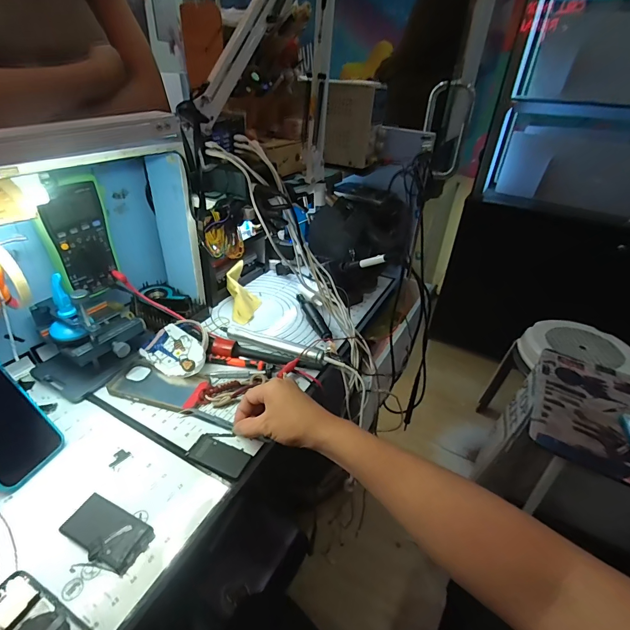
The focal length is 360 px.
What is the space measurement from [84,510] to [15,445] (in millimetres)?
109

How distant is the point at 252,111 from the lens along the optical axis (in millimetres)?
660

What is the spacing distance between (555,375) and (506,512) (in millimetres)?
503

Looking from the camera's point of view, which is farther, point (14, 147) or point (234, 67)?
point (234, 67)

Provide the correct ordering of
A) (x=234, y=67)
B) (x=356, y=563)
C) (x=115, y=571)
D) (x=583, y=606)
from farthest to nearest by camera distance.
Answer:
1. (x=356, y=563)
2. (x=234, y=67)
3. (x=115, y=571)
4. (x=583, y=606)

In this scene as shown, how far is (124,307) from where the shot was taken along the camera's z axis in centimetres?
63.7

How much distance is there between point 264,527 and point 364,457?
595mm

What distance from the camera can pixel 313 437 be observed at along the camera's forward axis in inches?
15.72

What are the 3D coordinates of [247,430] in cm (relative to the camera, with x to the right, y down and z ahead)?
(-8.2, 13.9, 43.5)

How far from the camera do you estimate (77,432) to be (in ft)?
1.502

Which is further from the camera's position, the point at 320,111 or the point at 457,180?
the point at 457,180

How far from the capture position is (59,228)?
47.5 cm

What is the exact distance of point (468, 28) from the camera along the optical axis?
103.1 centimetres

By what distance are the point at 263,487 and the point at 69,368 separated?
0.530 meters

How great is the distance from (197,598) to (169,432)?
0.460 meters

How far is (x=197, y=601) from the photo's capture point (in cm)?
69.4

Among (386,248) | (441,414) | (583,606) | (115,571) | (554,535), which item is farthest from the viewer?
(441,414)

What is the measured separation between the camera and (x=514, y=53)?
4.159 ft

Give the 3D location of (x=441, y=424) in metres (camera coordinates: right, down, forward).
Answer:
(0.523, 0.455, 1.496)

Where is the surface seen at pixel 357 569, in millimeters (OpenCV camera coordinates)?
(114, 677, 958)

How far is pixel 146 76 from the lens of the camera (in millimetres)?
585

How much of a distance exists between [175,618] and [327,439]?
56.5 cm

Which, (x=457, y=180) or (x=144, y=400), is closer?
(x=144, y=400)
